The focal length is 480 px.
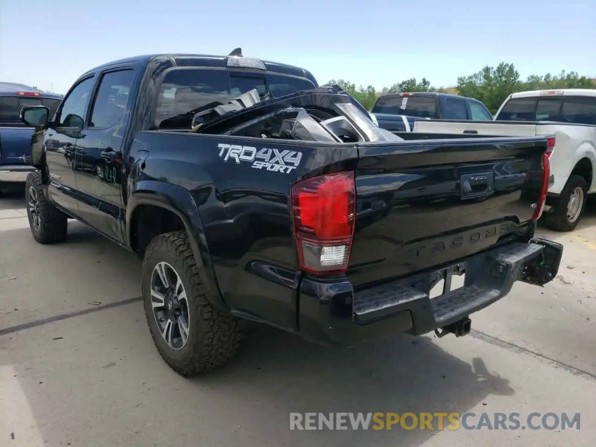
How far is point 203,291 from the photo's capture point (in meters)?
2.73

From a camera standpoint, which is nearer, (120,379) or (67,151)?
(120,379)

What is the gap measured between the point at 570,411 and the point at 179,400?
226cm

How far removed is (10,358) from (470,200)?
122 inches

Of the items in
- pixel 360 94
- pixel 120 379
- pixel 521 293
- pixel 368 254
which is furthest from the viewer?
pixel 360 94

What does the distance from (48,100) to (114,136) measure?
6682mm

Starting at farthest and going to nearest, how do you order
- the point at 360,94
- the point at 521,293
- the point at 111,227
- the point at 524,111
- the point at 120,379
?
the point at 360,94, the point at 524,111, the point at 521,293, the point at 111,227, the point at 120,379

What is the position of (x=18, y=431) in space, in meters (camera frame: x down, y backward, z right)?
(1.09, -2.51, -1.46)

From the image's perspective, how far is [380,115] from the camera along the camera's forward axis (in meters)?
10.1

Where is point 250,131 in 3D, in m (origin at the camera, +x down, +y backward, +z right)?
(-0.59, -3.08, -0.31)

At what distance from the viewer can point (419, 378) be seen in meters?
3.07

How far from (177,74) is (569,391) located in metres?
3.35

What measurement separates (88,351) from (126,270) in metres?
1.76

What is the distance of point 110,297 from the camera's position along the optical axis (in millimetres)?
4305

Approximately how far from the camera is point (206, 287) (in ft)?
8.70

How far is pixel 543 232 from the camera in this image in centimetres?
656

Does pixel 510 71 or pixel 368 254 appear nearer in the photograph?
pixel 368 254

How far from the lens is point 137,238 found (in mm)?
3521

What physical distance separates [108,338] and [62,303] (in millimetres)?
884

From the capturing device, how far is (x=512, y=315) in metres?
4.04

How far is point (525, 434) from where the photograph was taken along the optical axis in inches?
101

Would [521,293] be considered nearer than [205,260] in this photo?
No

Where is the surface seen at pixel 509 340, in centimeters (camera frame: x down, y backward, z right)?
(88, -361, 158)
